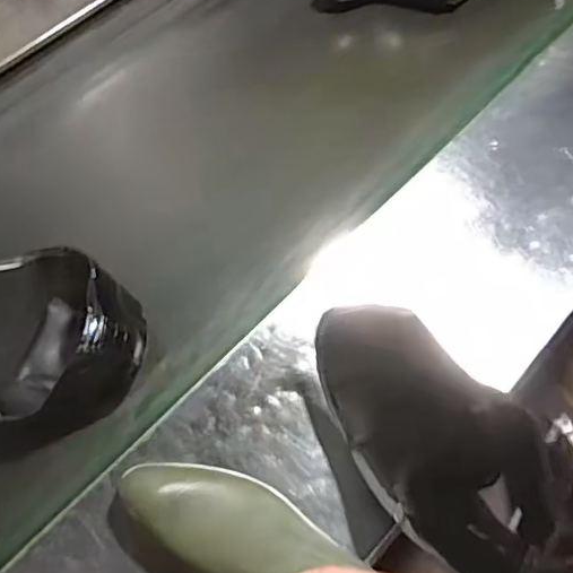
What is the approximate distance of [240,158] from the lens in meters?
1.066

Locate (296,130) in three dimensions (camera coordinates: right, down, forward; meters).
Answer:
(0.017, -0.260, 1.070)

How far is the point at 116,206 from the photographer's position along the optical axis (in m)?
1.004

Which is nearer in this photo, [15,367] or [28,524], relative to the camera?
[28,524]

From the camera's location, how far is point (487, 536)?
0.499 m

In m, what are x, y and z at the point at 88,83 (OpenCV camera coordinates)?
(-0.288, -0.296, 0.937)

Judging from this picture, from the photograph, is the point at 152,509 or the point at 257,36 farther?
the point at 257,36

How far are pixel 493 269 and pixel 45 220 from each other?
630 millimetres

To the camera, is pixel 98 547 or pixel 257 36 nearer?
pixel 98 547

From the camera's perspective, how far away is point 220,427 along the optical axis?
61.3cm

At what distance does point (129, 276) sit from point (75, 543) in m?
0.524

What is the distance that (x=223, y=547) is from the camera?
516mm

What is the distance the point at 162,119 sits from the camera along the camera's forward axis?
3.296 ft

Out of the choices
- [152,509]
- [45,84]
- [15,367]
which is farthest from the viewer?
[45,84]

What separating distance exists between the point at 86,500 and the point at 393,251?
39.9 cm

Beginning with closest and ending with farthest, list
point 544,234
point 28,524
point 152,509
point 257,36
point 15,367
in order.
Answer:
point 152,509 → point 28,524 → point 15,367 → point 544,234 → point 257,36

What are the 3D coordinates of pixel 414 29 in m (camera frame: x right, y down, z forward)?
(0.200, -0.401, 0.996)

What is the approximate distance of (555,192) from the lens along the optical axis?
75.5cm

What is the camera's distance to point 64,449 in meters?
0.615

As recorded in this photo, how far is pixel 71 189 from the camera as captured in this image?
96.0 centimetres

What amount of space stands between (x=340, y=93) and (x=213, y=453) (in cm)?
66.2

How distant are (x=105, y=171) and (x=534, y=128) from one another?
612 mm

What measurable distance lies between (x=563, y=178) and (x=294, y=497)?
486mm
